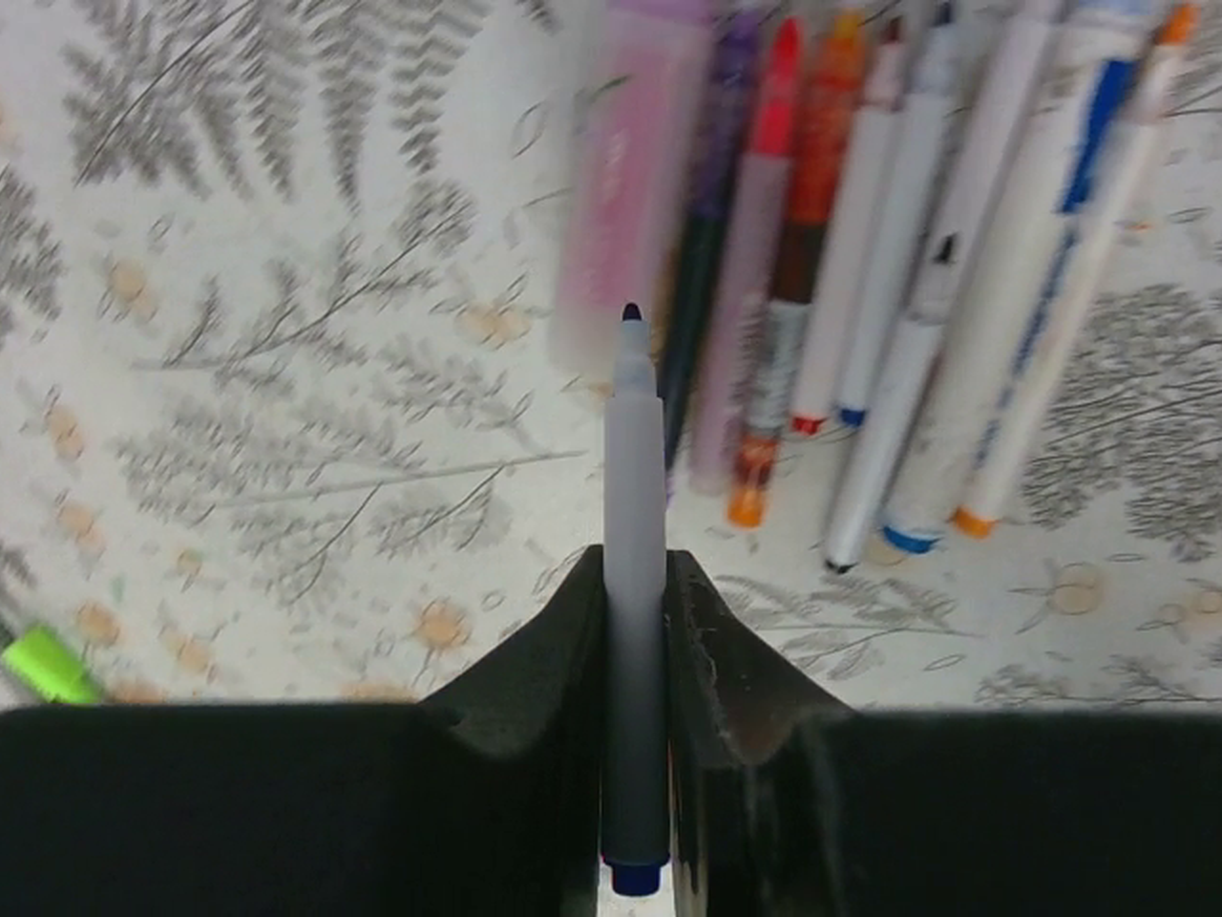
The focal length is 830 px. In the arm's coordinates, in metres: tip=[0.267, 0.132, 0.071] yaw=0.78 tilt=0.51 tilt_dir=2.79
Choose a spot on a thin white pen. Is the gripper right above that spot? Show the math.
Thin white pen: at (1020, 52)
Where the gripper would land: (699, 443)
Error right in the picture ≈ 0.060 m
Error up in the picture ≈ 0.086 m
Picture right, in the arm's axes = (cos(yaw), sin(yaw)) = (cos(0.78), sin(0.78)) = (0.711, 0.703)
Picture up, in the arm's axes = (-sin(yaw), cos(yaw)) = (-0.703, 0.711)
Move = error right * picture right + error up * picture up = 0.060 * (0.711, 0.703) + 0.086 * (-0.703, 0.711) = (-0.018, 0.103) m
Target = tip + move = (0.267, 0.132) + (-0.018, 0.103) = (0.249, 0.235) m
Distance to move = sqrt((-0.018)^2 + 0.103^2) = 0.105 m
Lined up (within 0.02 m)? 0.105 >= 0.02, so no
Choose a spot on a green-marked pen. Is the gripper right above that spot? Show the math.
Green-marked pen: at (37, 658)
Where the gripper would land: (699, 443)
Error right in the picture ≈ -0.239 m
Error up in the picture ≈ -0.101 m
Picture right, in the arm's axes = (cos(yaw), sin(yaw)) = (cos(0.78), sin(0.78)) = (0.711, 0.703)
Picture up, in the arm's axes = (-sin(yaw), cos(yaw)) = (-0.703, 0.711)
Move = error right * picture right + error up * picture up = -0.239 * (0.711, 0.703) + (-0.101) * (-0.703, 0.711) = (-0.099, -0.240) m
Target = tip + move = (0.267, 0.132) + (-0.099, -0.240) = (0.168, -0.108) m
Distance to move = sqrt((-0.099)^2 + (-0.240)^2) = 0.260 m
Lined up (within 0.02 m)? 0.260 >= 0.02, so no
